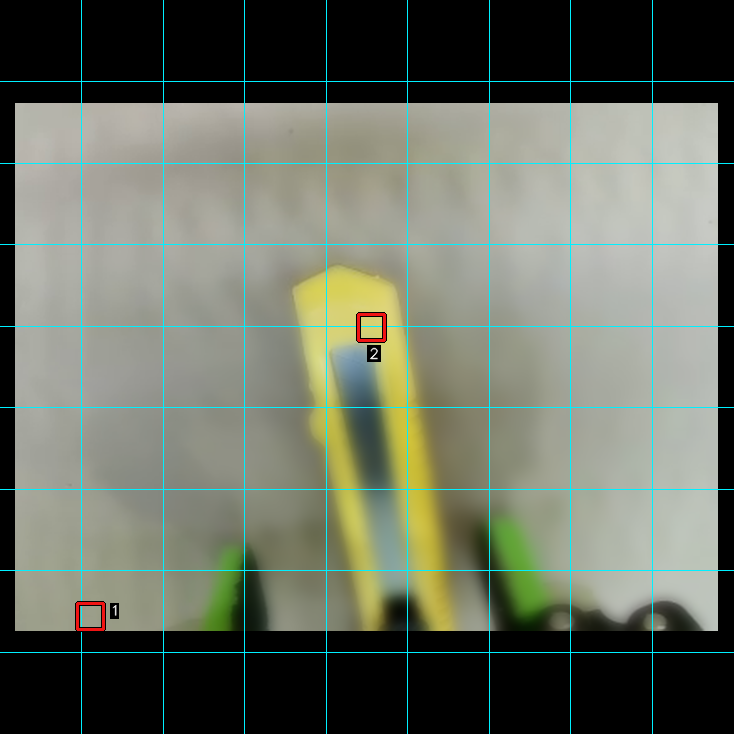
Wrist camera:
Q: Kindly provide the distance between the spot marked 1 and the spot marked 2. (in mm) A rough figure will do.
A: 128 millimeters.
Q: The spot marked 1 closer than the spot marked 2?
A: No.
